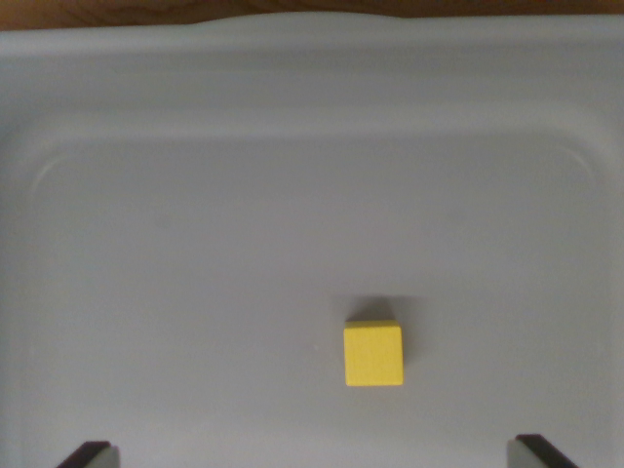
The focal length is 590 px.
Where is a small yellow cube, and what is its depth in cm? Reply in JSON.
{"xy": [372, 354], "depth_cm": 45.4}
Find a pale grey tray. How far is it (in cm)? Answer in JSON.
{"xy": [292, 195], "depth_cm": 49.9}
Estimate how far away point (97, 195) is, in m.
0.506
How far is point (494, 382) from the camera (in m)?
0.490
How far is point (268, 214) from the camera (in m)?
0.500
